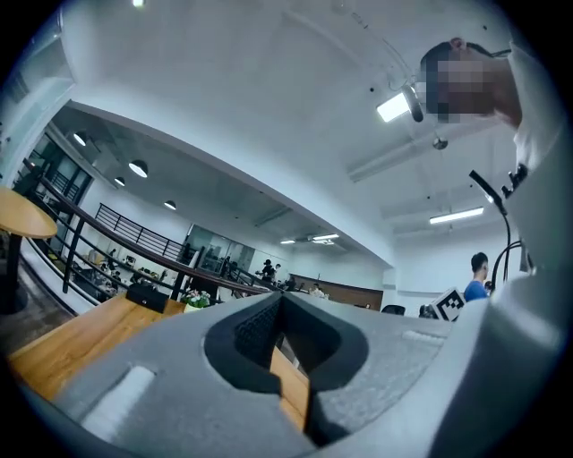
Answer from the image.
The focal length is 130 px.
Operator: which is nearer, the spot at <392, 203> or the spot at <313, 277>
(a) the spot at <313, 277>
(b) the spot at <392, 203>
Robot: b
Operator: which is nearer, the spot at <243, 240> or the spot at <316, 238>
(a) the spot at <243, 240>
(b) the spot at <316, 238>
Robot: b
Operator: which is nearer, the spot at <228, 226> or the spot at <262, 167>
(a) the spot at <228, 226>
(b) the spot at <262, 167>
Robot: b
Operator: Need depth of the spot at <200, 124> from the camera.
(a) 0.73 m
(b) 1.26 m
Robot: b
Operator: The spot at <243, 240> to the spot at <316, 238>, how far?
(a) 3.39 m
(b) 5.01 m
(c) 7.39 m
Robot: a
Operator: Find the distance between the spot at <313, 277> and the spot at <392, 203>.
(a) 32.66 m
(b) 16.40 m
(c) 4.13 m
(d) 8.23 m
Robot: c
